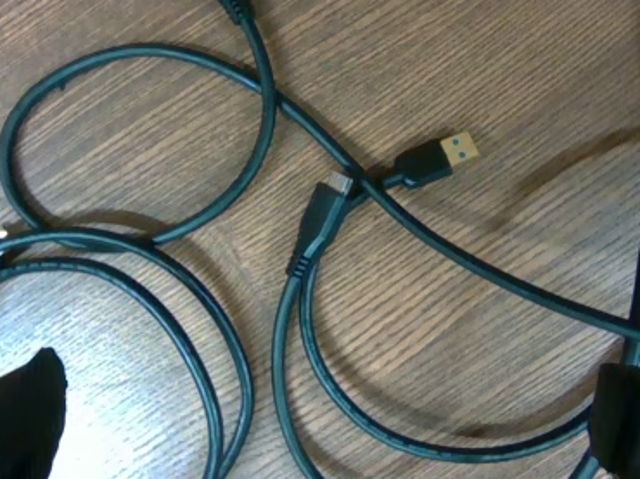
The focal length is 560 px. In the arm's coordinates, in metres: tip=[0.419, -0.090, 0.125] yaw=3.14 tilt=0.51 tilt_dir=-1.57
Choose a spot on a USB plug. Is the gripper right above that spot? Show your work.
USB plug: at (438, 158)
Spot straight below the gripper: (338, 296)
Gap right in the picture ≈ 0.039 m
Gap up in the picture ≈ 0.056 m
Picture right, in the arm's axes = (cos(yaw), sin(yaw)) = (cos(3.14), sin(3.14)) = (-1.000, 0.002)
Picture up, in the arm's axes = (-sin(yaw), cos(yaw)) = (-0.002, -1.000)
Move = gap right · picture right + gap up · picture up = 0.039 · (-1.000, 0.002) + 0.056 · (-0.002, -1.000) = (-0.039, -0.056) m
New position = tip + move = (0.419, -0.090) + (-0.039, -0.056) = (0.380, -0.146) m
Length of the move = √((-0.039)² + (-0.056)²) = 0.068 m
Lined up (within 0.02 m)? 0.068 ≥ 0.02, so no
